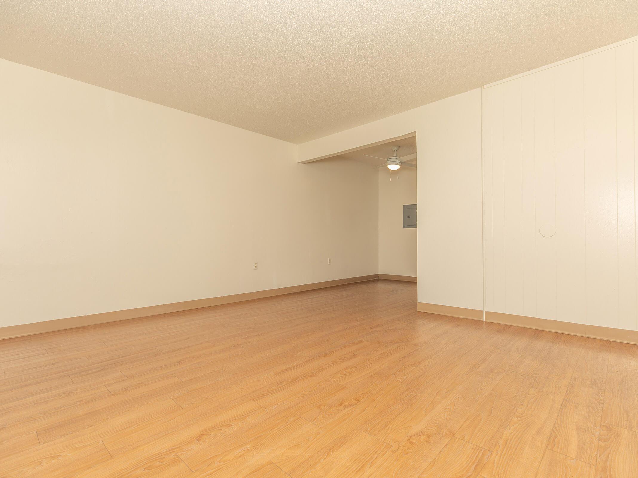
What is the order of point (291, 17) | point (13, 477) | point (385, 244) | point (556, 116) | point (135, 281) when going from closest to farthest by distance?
point (13, 477), point (291, 17), point (556, 116), point (135, 281), point (385, 244)

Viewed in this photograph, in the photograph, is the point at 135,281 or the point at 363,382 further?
the point at 135,281

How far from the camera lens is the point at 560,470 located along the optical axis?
4.25 ft

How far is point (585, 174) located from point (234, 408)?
3667 mm

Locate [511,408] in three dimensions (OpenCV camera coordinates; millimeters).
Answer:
(1026, 908, 1786)

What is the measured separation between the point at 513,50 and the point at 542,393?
2.97 m

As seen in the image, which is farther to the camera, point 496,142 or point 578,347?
point 496,142

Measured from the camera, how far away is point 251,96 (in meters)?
4.12

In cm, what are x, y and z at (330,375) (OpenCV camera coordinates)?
(8, 92, 225)

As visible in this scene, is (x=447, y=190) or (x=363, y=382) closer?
(x=363, y=382)

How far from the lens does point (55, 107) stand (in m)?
3.57

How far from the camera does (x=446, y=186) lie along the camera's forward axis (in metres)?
4.21

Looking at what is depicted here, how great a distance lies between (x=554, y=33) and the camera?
9.40 feet

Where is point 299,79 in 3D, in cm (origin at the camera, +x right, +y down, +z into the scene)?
(-22, -177, 369)

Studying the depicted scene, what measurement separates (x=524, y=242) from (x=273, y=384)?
3020 millimetres

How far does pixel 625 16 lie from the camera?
8.73 ft

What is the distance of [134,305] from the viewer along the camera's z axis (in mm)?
4094

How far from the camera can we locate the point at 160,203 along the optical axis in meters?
4.36

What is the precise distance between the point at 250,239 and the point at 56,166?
2.65 m

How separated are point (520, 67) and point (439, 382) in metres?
3.29

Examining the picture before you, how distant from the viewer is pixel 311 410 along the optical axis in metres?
1.77

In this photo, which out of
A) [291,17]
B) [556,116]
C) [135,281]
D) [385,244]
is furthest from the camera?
[385,244]

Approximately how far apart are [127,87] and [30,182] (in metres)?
1.48
